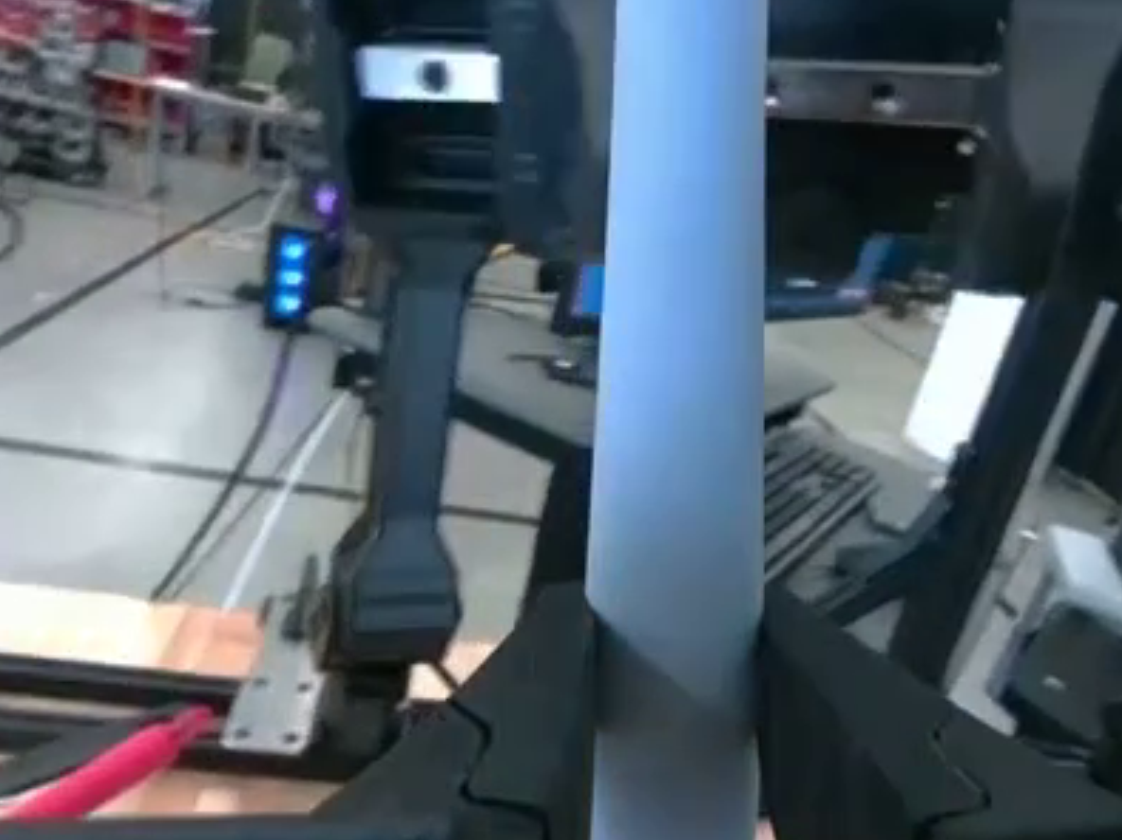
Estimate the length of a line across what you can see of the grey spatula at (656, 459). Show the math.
Physical size ≈ 1.8 cm
Endpoints: (596, 459), (763, 460)
Size in pixels = √((763 - 596)² + (460 - 459)²) = 167 px
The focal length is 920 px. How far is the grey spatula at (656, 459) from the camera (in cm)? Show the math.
Depth = focal length · physical size / size in pixels = 920 · 1.8 / 167 = 9.9 cm
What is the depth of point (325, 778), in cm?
59.4
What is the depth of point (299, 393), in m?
3.55
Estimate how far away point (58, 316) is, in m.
3.71
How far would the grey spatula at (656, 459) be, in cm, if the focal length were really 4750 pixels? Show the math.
Depth = focal length · physical size / size in pixels = 4750 · 1.8 / 167 = 51.2 cm
